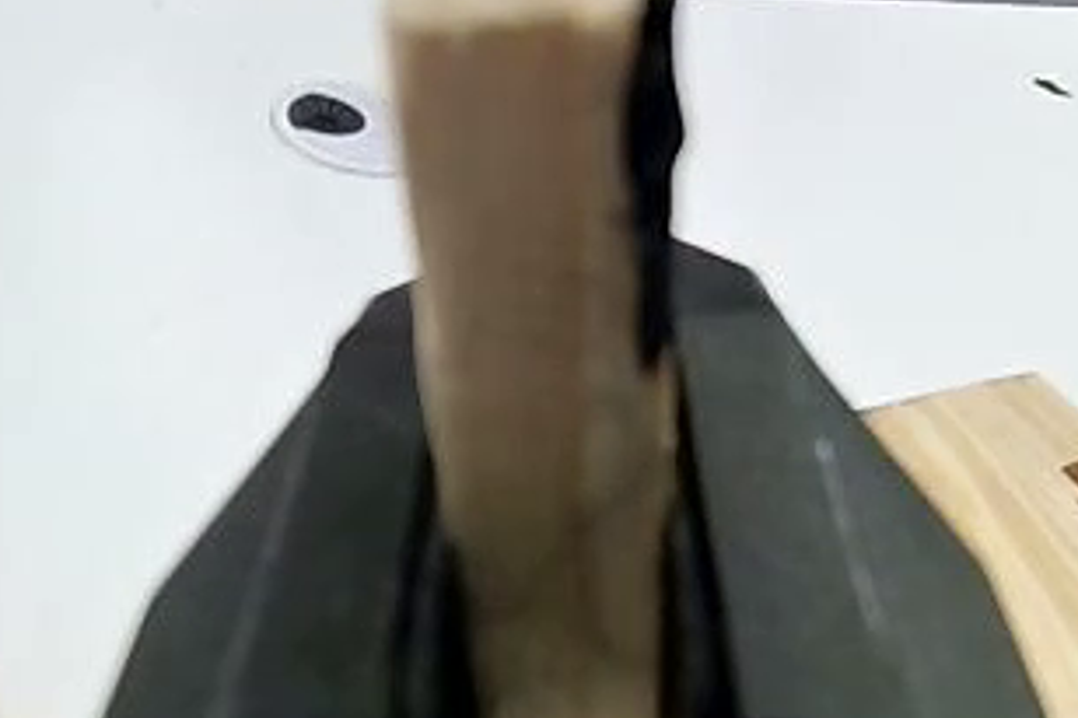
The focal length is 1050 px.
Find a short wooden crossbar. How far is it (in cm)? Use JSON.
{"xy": [526, 218], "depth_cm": 5.5}
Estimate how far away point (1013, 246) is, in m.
0.498
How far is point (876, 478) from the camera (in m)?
0.062
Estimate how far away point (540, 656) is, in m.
0.068
